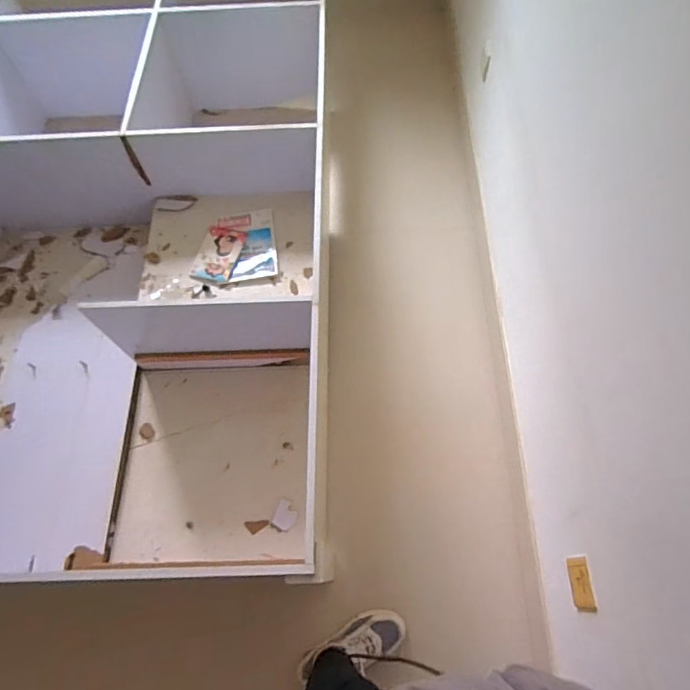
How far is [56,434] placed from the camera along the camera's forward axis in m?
1.417

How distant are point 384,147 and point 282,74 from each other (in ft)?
1.940

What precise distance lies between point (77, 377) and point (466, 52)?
1.763m

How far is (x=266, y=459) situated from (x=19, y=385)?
0.827 metres

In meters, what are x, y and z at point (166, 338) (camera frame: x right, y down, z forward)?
(-0.542, -0.020, 1.451)

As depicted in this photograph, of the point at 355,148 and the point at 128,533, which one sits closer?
the point at 128,533

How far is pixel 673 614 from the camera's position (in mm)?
663

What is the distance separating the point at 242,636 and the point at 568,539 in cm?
86.1

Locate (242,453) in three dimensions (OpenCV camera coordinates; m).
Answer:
(-0.298, 0.317, 1.388)

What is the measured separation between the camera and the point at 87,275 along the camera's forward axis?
5.441ft

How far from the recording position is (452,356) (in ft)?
4.962

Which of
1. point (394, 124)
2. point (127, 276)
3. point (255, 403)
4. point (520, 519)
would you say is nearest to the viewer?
point (520, 519)

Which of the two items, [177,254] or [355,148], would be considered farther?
[355,148]

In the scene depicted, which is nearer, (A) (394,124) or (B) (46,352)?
(B) (46,352)

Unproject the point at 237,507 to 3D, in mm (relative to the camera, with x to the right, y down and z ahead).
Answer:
(-301, 453, 1330)

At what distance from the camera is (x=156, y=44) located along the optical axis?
1.675m

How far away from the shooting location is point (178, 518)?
1318mm

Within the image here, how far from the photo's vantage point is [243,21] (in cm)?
190.1

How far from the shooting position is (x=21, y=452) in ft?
4.620

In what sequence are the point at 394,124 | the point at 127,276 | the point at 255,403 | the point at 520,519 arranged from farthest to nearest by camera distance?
the point at 394,124
the point at 127,276
the point at 255,403
the point at 520,519

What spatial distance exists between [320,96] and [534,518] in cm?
131.3

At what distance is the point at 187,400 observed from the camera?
1451 mm

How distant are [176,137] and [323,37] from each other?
597 mm
